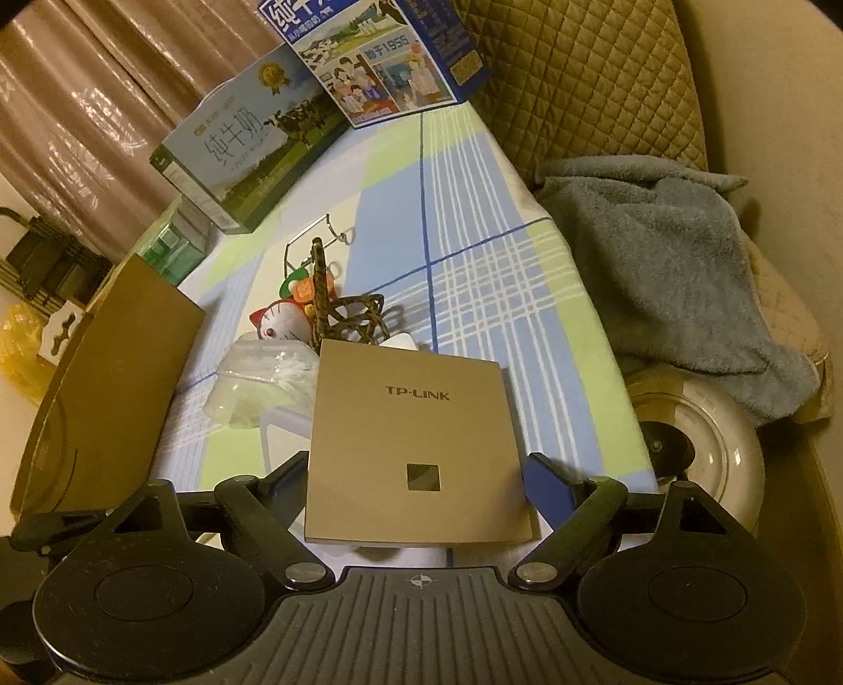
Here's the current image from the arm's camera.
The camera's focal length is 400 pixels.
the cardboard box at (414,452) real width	7.9cm
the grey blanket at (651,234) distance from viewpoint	45.4cm
